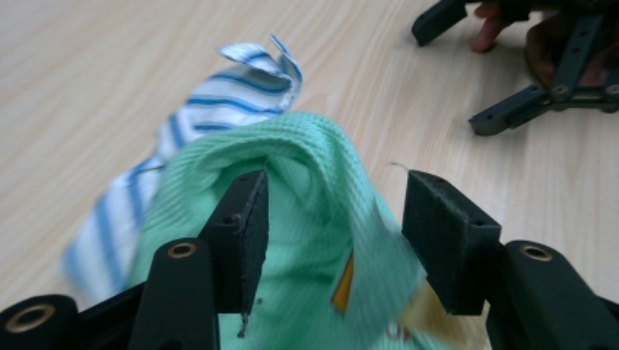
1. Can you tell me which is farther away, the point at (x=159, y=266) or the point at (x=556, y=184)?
point at (x=556, y=184)
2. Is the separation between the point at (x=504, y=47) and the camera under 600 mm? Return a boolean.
true
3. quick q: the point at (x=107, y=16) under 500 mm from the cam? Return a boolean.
true
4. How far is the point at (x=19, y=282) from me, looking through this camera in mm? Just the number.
140
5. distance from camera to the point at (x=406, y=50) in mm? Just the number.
253
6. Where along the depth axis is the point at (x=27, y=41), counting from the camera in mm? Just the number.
215
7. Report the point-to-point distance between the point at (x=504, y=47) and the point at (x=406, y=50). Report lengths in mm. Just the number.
89
